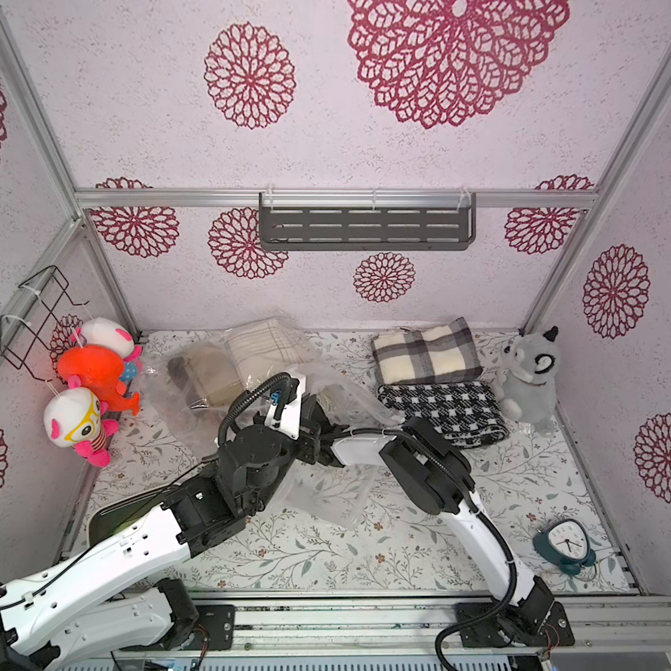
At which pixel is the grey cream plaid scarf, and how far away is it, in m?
(447, 351), 1.101 m
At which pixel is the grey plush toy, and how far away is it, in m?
(524, 384), 0.962 m
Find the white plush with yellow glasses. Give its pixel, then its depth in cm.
(75, 418), 81.4 cm
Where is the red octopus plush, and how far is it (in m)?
(99, 371), 0.896 m
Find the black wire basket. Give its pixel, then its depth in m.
(27, 329), 0.766 m
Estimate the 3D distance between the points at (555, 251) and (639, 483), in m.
0.587
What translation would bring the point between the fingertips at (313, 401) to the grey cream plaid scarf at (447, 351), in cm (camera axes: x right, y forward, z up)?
35.4, 41.8, 10.3
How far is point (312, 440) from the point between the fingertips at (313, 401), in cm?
11.3
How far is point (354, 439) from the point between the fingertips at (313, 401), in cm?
12.6
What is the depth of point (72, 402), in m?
0.817
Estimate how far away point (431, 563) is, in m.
0.830
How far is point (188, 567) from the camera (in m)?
0.825
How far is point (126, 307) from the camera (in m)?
1.187
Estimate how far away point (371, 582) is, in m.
0.808
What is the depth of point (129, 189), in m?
0.940
